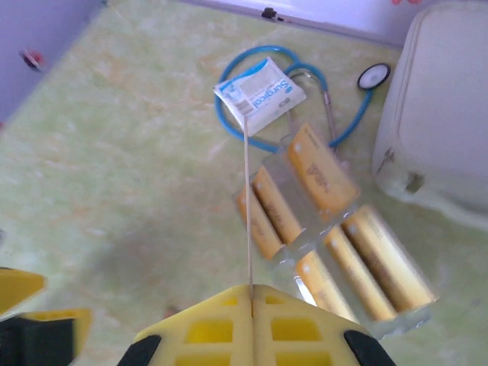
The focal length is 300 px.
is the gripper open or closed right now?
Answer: it looks closed, with its yellow halves meeting in the middle.
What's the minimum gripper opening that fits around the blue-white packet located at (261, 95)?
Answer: Roughly 95 mm
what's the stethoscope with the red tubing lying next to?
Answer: the stethoscope's tubing is actually blue, not red, and it's lying by a small packet.
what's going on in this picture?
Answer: a yellow gripper is over a greenish mottled surface with a blue stethoscope, a blue and white packet, some clear-and-tan packages and a white case.
